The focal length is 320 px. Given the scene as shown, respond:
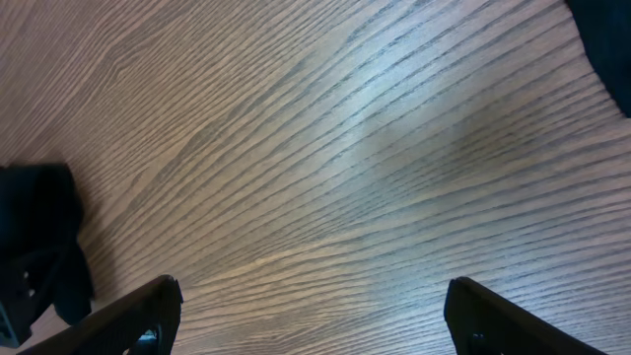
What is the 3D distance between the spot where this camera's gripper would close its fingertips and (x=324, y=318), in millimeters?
194

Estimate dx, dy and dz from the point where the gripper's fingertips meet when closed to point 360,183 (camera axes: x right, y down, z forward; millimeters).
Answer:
(34, -29, 134)

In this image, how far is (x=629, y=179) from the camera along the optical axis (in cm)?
17.4

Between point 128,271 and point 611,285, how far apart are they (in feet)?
1.347

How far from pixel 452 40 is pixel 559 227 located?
0.130m

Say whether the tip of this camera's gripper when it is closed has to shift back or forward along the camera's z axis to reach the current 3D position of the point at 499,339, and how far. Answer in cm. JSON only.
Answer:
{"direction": "back", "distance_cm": 2.5}

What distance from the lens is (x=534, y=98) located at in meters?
0.180

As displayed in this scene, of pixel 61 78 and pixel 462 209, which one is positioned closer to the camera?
pixel 462 209

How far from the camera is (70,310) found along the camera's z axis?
1.199ft

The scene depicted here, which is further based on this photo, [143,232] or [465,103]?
[143,232]

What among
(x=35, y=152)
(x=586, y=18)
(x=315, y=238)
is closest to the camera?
(x=586, y=18)

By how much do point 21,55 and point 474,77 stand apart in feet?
1.351

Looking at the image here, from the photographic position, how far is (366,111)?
0.214 metres

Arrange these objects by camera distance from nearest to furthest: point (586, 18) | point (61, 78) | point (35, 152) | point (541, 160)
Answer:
1. point (586, 18)
2. point (541, 160)
3. point (61, 78)
4. point (35, 152)

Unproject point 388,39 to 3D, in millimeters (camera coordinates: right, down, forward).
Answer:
(48, -85, 199)

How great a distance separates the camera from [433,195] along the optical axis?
0.213 metres

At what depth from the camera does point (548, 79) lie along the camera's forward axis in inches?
6.91

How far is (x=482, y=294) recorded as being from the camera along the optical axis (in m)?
0.078

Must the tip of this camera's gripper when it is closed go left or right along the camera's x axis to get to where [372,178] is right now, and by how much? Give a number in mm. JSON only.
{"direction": "right", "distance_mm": 42}

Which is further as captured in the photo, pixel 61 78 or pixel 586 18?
pixel 61 78

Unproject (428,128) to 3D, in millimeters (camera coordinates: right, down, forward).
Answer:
(74, -30, 203)

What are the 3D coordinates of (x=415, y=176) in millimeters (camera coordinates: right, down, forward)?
(69, 0, 214)

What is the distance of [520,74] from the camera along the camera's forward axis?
7.06 inches

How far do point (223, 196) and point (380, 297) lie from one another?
0.498ft

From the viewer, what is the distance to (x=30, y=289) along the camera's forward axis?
0.288m

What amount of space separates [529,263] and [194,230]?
265 millimetres

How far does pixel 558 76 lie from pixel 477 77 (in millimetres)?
40
